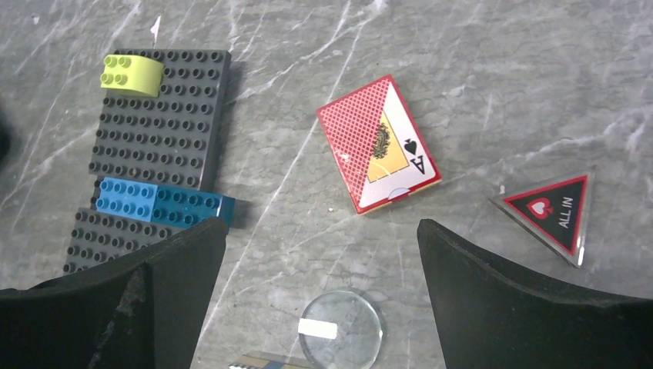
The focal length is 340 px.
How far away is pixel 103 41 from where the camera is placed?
1.191 ft

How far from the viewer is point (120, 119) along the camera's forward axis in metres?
0.313

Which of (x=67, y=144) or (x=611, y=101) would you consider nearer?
(x=611, y=101)

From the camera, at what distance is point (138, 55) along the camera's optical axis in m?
0.316

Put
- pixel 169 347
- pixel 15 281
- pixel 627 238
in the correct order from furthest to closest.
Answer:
pixel 15 281, pixel 627 238, pixel 169 347

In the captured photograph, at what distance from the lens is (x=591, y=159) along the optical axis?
23.2 cm

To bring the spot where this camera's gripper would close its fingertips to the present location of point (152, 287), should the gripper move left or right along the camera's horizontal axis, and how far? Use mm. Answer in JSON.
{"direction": "left", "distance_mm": 43}

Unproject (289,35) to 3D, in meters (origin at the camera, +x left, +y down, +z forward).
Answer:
(0.040, -0.135, 0.305)

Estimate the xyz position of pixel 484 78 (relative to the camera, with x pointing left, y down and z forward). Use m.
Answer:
(-0.118, -0.081, 0.257)

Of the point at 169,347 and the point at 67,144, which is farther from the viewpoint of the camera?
the point at 67,144

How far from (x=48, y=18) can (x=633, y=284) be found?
617mm

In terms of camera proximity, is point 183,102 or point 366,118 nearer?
point 366,118

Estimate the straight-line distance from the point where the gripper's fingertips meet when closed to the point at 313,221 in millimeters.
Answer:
127

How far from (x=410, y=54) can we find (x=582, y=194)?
16.3 centimetres

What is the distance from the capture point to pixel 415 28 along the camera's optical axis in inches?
10.88

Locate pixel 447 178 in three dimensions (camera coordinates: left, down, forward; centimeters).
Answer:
(-8.7, -0.3, 25.4)

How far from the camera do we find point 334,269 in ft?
0.871

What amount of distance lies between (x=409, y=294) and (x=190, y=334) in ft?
0.571

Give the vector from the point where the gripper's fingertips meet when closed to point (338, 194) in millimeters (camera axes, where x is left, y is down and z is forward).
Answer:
(-10, -10, 124)

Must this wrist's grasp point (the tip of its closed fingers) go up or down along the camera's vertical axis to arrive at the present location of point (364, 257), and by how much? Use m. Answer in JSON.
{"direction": "down", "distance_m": 0.039}

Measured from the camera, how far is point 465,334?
9.6cm

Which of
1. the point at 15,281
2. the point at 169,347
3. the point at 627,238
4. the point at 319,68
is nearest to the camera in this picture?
the point at 169,347

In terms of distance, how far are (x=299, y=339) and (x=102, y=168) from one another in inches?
9.41

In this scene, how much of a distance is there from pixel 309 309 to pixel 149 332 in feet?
0.614

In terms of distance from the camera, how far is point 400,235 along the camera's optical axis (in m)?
0.257

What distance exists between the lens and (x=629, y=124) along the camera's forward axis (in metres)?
0.229

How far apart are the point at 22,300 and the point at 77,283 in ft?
0.073
